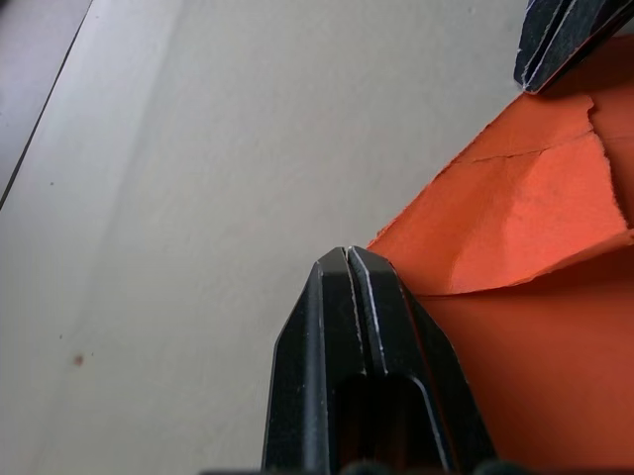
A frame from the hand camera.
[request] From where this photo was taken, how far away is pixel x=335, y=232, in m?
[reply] Approx. 0.111 m.
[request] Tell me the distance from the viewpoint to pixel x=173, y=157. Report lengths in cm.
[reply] Approx. 13.8 cm.
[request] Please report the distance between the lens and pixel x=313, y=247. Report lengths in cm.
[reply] Approx. 11.1 cm.
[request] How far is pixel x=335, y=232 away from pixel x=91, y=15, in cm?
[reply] Approx. 17.4 cm.
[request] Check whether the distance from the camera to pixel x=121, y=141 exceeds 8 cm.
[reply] Yes.
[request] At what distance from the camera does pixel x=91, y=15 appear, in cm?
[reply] Approx. 18.8 cm.
